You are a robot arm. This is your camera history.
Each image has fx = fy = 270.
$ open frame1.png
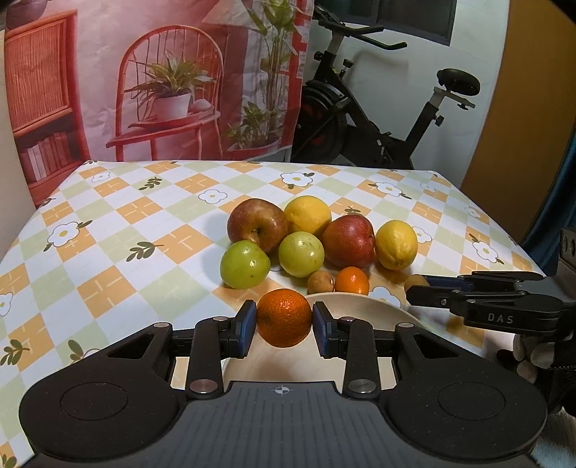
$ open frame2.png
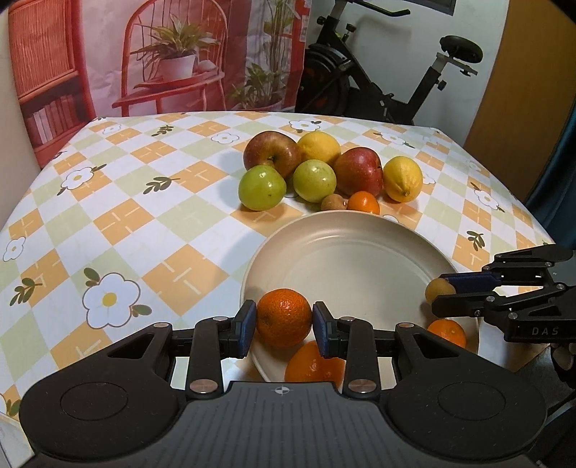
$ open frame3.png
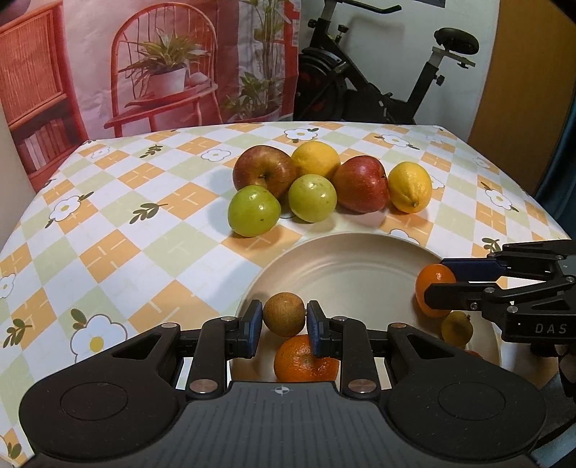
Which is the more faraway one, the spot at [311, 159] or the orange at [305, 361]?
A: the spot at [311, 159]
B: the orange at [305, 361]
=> A
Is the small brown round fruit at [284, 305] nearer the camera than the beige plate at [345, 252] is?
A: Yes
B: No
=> A
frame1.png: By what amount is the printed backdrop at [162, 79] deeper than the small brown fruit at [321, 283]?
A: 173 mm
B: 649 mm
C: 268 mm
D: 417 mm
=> D
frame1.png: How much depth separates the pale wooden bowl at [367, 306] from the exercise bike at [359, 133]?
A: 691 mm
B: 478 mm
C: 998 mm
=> C
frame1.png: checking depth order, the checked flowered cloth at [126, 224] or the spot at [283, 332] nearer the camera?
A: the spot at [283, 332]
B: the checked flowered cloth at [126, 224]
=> A
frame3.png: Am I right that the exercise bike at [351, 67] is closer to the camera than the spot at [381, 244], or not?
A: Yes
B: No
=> B
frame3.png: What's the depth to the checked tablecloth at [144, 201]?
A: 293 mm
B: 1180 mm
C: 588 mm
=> A
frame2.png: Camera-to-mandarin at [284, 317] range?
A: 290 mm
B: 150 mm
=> B
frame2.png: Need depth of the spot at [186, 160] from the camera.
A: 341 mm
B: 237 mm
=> A
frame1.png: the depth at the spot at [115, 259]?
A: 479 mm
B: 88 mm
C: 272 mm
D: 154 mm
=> C
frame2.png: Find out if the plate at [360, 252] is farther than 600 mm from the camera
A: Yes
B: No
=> B
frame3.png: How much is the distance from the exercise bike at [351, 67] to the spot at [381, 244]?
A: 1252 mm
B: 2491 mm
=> A
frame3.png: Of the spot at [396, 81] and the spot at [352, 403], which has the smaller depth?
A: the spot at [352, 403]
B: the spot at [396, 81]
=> A
